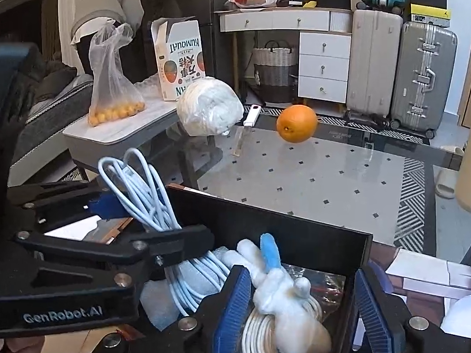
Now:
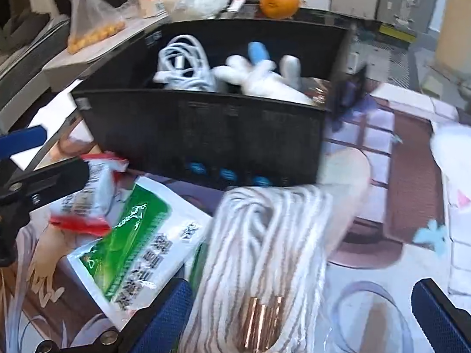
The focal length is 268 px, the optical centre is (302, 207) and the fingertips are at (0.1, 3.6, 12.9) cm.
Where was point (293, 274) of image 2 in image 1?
out of view
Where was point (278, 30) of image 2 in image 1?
[291, 225]
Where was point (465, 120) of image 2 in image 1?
out of view
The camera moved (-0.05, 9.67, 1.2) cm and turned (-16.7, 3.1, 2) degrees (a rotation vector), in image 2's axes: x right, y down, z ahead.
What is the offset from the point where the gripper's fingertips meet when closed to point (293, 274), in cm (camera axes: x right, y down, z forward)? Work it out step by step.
Same point in image 1: out of view, so can't triangulate
Estimated depth ≈ 11.2 cm
Right of the camera = (x − centre x) × depth ÷ focal length = (293 − 302) × 11.2 ÷ 268 = -0.4 cm
Down from the camera = (y − centre y) × depth ÷ focal length = (274 − 207) × 11.2 ÷ 268 = 2.8 cm
From the fingertips = (right, down, depth) − fingertips = (-0.4, 2.8, 11.2) − (0.1, 3.6, 12.9) = (-0.5, -0.8, -1.7) cm
Between the fingers? maybe
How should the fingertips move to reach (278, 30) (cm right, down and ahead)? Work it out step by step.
Same point in image 1: (291, 225)
Lens distortion: too large to triangulate
Estimated depth ≈ 17.6 cm
Right of the camera ≈ -1.9 cm
Down from the camera ≈ -13.8 cm
From the fingertips = (right, down, depth) − fingertips = (-1.9, -13.8, 17.6) − (0.1, 3.6, 12.9) = (-2.0, -17.4, 4.7) cm
Between the fingers? no
